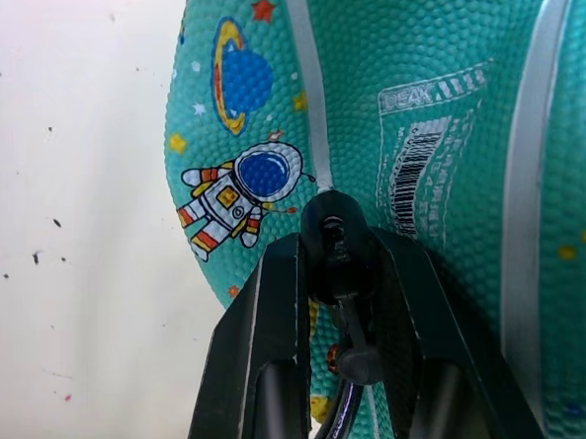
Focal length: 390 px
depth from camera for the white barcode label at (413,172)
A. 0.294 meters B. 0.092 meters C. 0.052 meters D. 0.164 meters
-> B. 0.092 meters
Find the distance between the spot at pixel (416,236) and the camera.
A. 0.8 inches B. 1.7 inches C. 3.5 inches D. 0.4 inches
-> C. 3.5 inches
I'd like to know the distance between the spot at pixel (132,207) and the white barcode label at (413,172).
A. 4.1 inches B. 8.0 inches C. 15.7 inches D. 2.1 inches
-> A. 4.1 inches
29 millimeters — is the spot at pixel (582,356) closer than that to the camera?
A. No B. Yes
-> A. No
